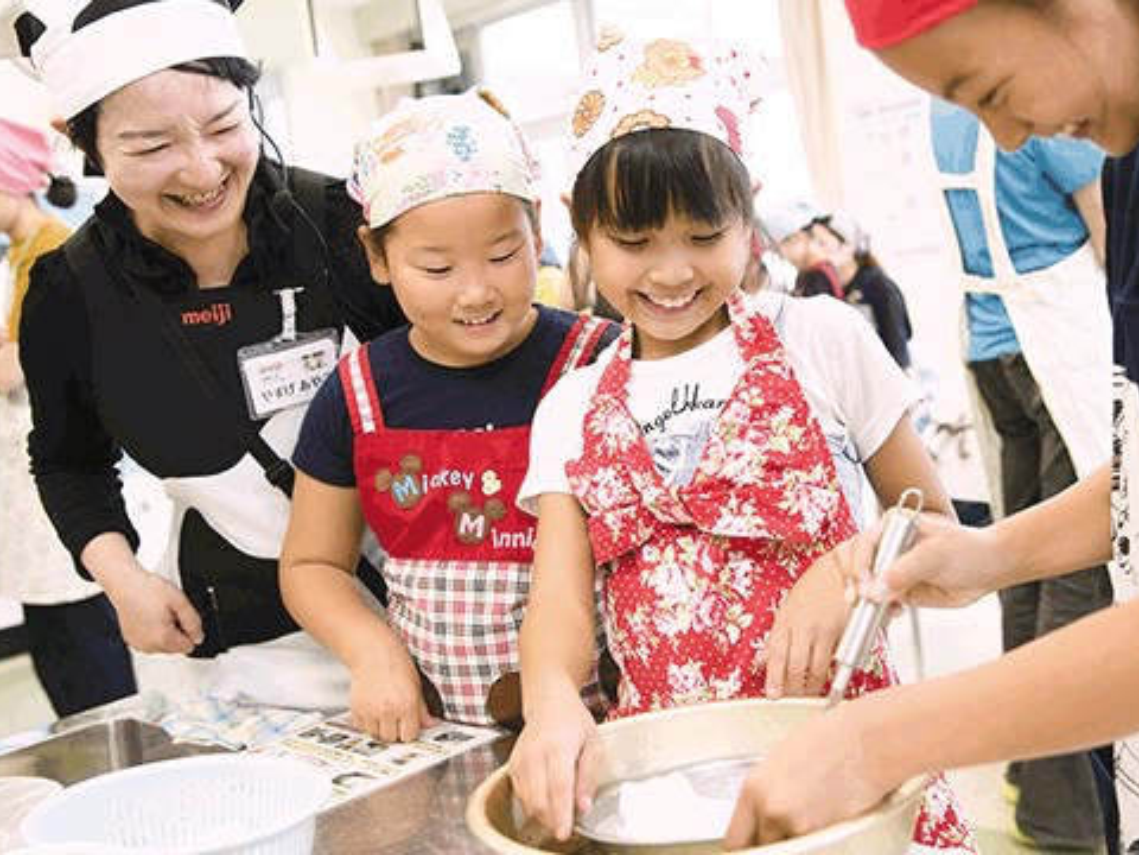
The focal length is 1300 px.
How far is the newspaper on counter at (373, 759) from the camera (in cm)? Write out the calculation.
Edges: (248, 751), (498, 733)
Real size ≈ 22.8 cm
Apparent size = √((498 − 248)² + (751 − 733)²) = 251 px
Depth = focal length × real size ÷ apparent size = 1300 × 22.8 ÷ 251 = 118.1 cm
